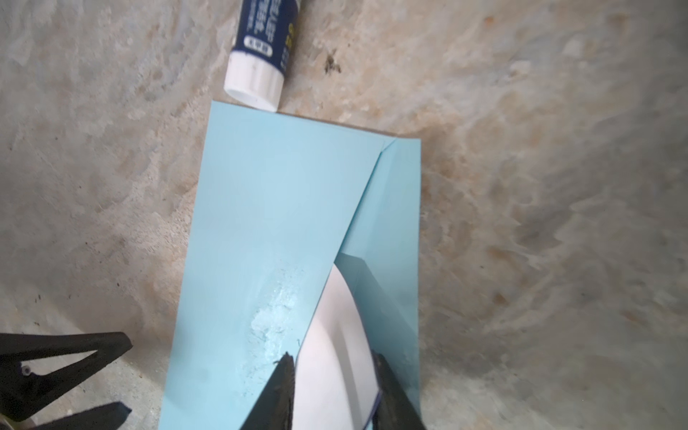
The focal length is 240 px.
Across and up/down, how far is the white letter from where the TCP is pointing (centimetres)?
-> 0.3 cm right and 0.6 cm up
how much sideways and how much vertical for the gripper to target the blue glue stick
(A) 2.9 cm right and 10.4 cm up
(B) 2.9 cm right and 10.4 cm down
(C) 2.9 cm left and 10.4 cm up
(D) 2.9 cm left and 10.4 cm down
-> C
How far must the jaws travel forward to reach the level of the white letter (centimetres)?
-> 1.0 cm
